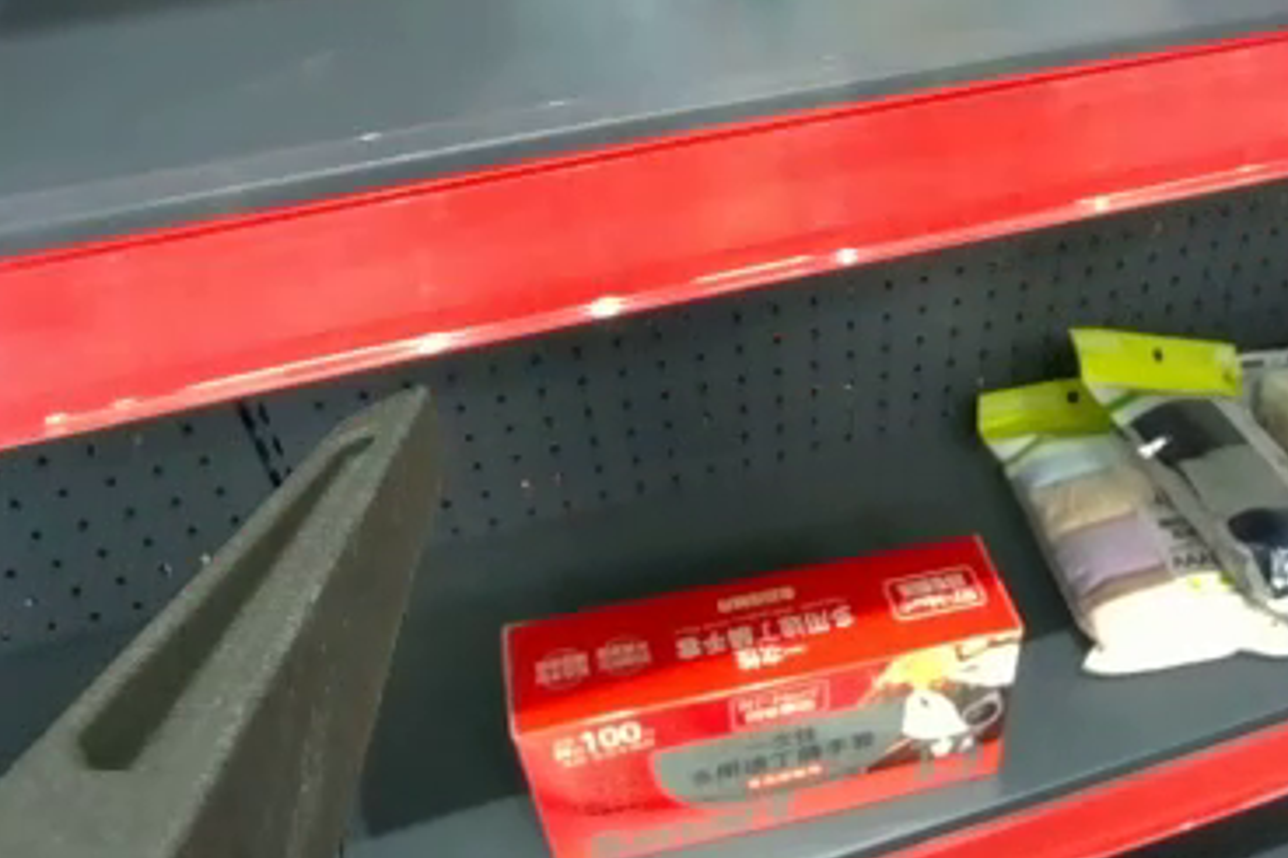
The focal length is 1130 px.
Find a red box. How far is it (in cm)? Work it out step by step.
Location: (743, 705)
Edges: (520, 752), (1018, 652)
Size in the image = sqrt((1018 - 520)^2 + (752 - 652)^2) = 508 px
True size ≈ 22.8 cm
Distance from the camera = focal length * true size / size in the image = 1130 * 22.8 / 508 = 50.7 cm
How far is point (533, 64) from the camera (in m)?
0.294
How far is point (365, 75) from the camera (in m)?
0.293
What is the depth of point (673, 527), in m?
0.730
